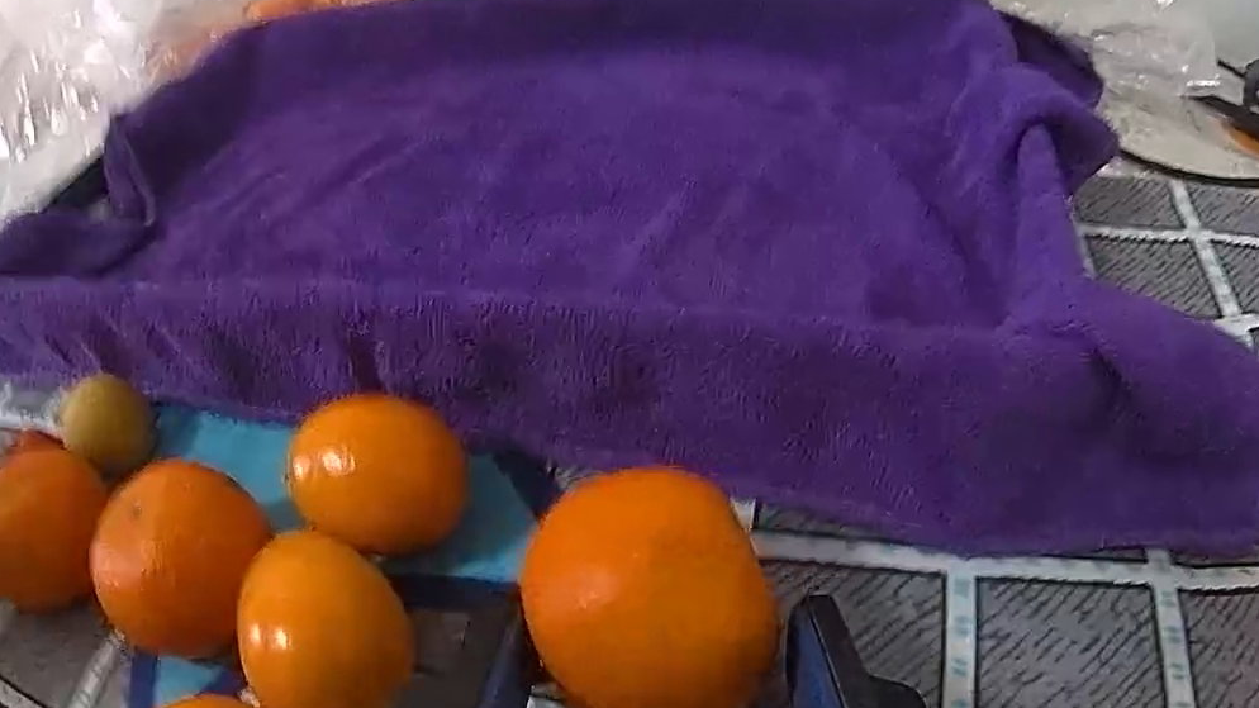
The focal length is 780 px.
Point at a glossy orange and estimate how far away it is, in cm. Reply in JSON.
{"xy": [649, 602], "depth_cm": 10.0}
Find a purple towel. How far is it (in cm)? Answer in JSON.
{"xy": [585, 215], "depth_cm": 21.2}
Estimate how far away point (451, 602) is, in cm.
14.1
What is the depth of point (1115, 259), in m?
0.19
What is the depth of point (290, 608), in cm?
11.3
